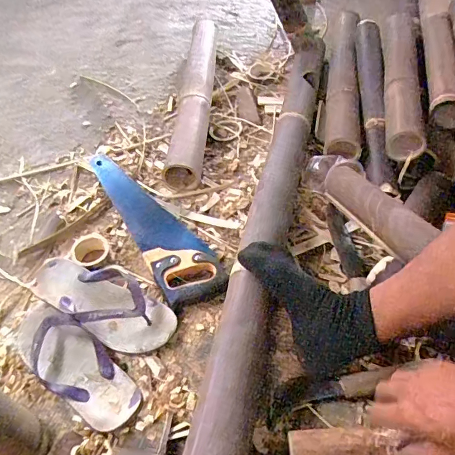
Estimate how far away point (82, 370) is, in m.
0.612
